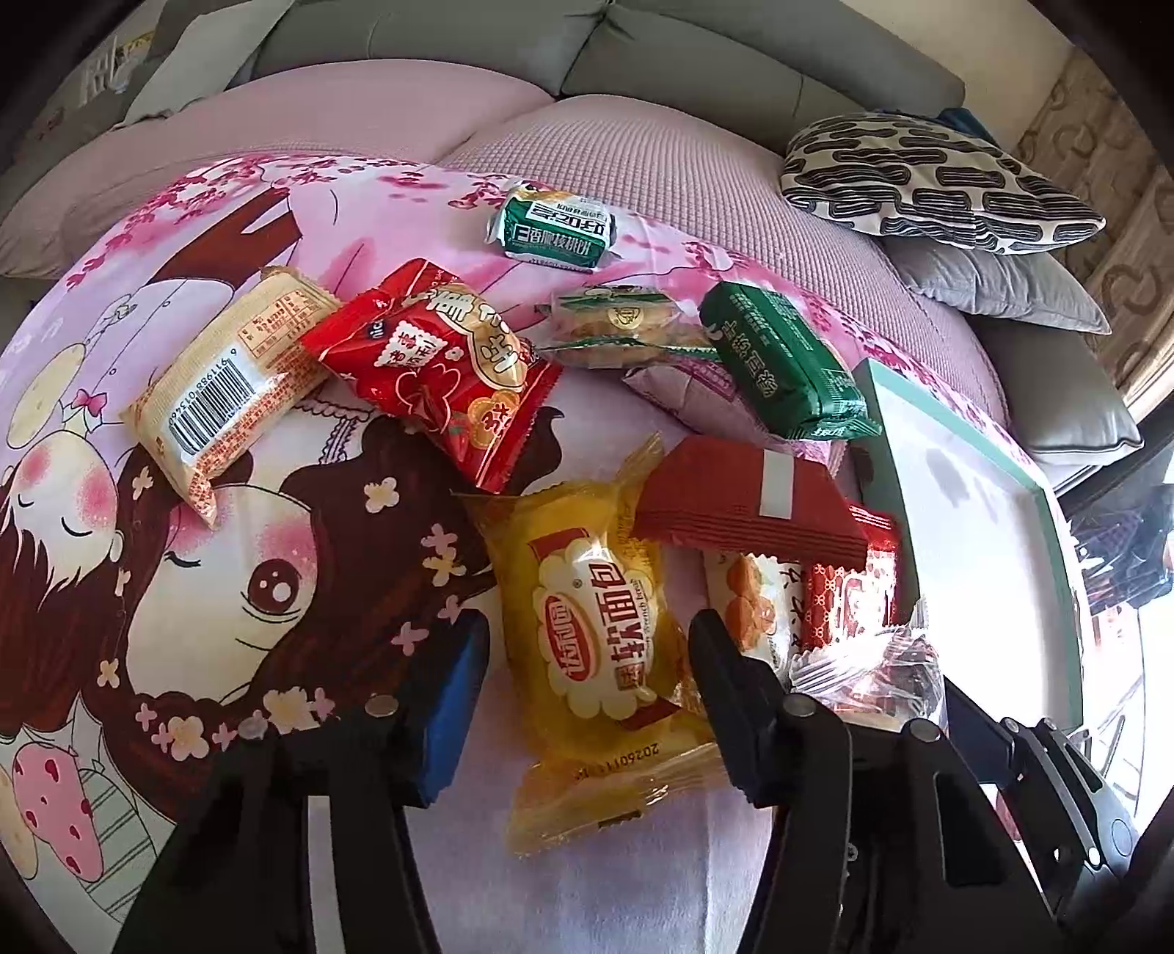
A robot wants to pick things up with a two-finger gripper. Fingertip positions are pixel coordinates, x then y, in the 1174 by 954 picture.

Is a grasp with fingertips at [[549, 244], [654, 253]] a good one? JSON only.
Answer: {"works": false, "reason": "finger_hits_object"}

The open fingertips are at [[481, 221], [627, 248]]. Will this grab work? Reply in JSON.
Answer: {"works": true}

